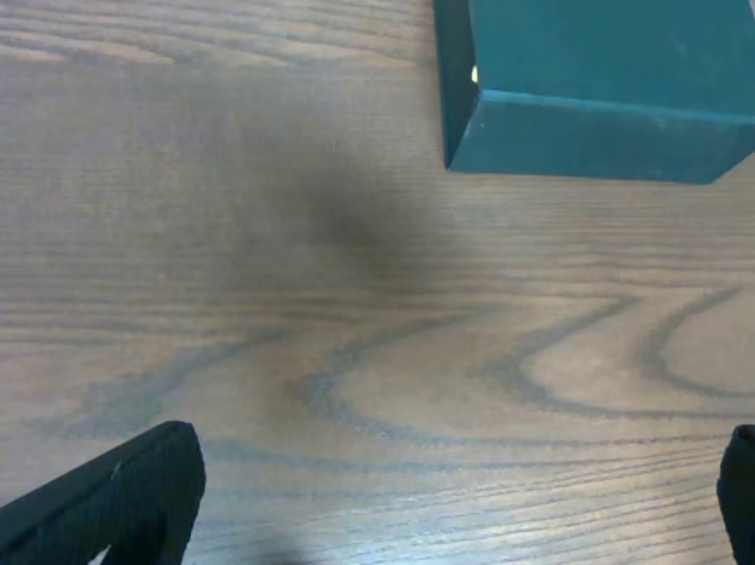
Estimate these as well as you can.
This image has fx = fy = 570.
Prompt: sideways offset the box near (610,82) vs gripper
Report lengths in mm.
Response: Right by 87mm.

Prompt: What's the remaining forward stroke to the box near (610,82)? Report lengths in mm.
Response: 260mm.

